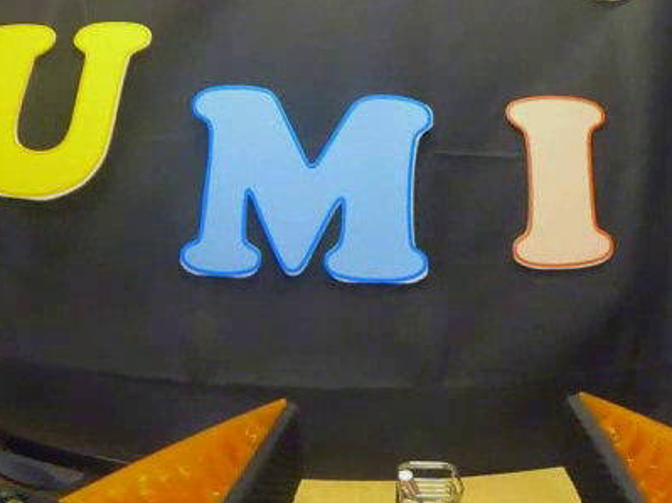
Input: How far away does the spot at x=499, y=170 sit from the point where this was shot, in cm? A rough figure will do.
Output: Approximately 69 centimeters
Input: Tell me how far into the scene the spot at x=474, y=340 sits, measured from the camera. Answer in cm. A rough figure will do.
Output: Approximately 70 centimeters
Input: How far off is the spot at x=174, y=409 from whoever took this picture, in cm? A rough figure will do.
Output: Approximately 70 centimeters
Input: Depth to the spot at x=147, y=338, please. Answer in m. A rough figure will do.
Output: Approximately 0.70 meters
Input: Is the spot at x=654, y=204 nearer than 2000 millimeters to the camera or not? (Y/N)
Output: Y
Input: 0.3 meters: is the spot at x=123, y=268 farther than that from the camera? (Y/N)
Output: Y
